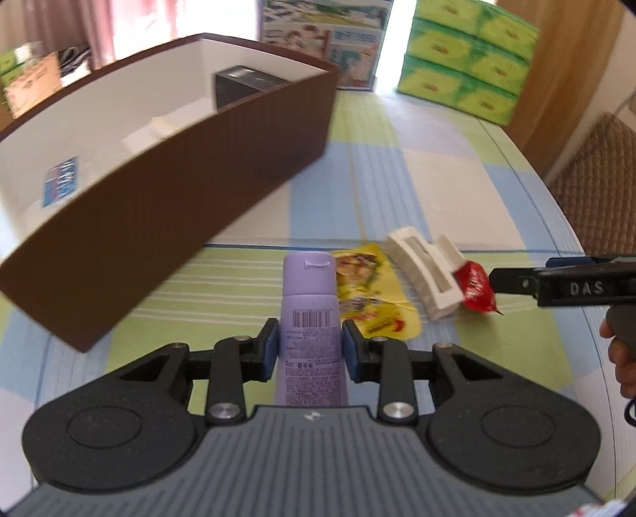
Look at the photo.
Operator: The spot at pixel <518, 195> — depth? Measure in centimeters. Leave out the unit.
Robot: 37.1
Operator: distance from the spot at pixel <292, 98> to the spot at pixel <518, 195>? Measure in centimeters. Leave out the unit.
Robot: 36.4
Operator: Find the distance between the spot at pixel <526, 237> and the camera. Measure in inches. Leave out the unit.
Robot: 12.5
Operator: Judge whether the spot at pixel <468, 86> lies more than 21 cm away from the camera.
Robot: Yes
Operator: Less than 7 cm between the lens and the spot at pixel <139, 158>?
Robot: No
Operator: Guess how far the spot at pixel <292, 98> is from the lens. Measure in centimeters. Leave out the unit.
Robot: 23.0
